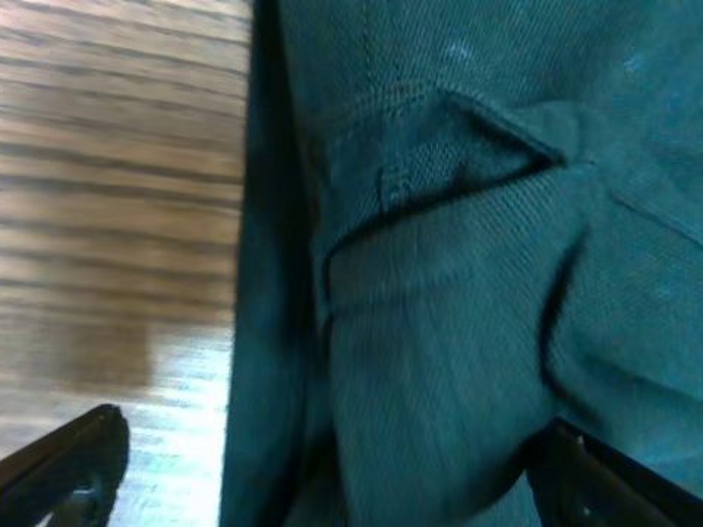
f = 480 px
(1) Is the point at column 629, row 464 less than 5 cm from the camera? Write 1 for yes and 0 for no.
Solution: 0
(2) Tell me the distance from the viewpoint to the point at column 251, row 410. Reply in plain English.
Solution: Somewhere near 11.1 cm.
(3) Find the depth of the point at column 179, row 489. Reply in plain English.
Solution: Around 11.3 cm.
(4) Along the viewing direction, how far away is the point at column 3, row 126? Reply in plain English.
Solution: 9.2 cm or so.
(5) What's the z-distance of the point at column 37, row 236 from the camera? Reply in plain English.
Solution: It's roughly 9.7 cm from the lens.
